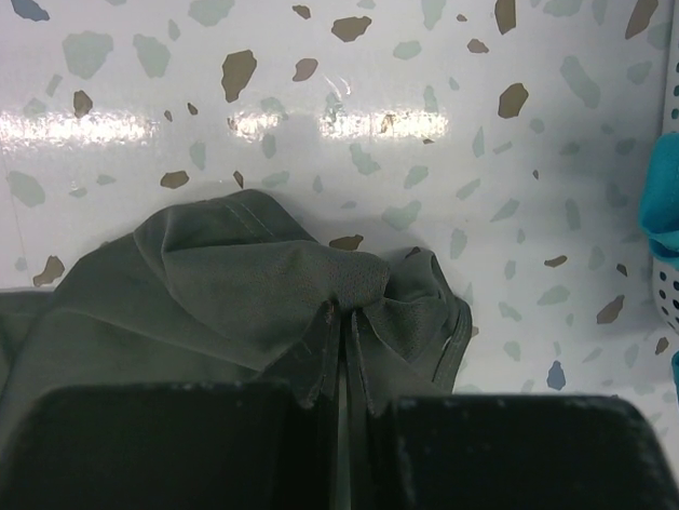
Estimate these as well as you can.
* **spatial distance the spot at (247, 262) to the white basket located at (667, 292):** 23 centimeters
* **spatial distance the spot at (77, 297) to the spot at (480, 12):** 25 centimeters
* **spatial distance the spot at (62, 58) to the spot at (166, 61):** 5 centimeters
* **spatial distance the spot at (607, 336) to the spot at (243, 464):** 30 centimeters
